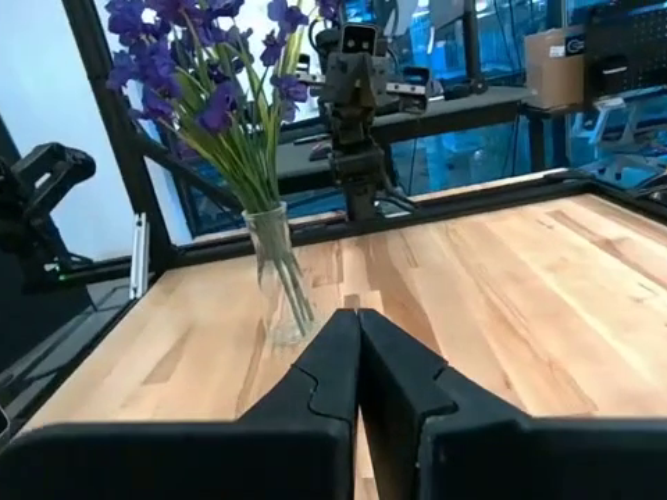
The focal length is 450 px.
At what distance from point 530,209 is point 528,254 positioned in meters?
0.185

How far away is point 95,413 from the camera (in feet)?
1.362

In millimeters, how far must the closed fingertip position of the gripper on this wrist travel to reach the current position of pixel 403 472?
43

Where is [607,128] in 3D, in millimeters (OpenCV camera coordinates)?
(1885, -837, 3154)

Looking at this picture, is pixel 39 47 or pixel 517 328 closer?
pixel 517 328

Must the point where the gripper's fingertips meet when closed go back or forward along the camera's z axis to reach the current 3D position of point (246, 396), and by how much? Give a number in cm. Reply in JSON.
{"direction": "forward", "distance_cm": 29.0}

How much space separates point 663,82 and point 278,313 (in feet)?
7.722

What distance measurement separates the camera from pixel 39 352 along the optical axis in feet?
8.332

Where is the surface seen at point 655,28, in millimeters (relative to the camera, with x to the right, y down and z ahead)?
(1377, -951, 1971)

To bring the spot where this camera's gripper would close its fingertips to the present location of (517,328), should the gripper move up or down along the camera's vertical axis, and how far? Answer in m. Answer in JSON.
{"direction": "down", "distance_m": 0.054}

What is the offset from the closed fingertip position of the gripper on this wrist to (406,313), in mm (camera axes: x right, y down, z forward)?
(71, 49, 379)

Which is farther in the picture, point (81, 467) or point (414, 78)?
point (414, 78)

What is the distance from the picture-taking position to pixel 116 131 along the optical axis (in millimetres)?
703

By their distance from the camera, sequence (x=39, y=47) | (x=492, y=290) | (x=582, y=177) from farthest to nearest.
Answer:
(x=39, y=47) > (x=582, y=177) > (x=492, y=290)

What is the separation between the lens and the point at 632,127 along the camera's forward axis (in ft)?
10.080

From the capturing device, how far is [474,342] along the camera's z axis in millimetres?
416

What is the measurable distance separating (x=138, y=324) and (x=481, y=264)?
1.480 feet

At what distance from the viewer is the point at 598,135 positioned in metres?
3.193

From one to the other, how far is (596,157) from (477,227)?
10.550 ft

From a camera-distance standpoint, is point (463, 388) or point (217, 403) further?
point (217, 403)

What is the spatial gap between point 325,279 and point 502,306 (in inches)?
9.32

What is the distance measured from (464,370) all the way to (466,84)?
98.2 cm

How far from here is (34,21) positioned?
287.0 centimetres

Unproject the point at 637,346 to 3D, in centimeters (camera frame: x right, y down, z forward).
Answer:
(24.3, 7.8, 36.8)

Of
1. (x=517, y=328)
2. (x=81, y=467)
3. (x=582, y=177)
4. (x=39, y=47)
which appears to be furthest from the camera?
(x=39, y=47)

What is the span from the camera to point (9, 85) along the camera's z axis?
2.644 metres

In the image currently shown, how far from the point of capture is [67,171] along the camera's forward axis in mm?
883
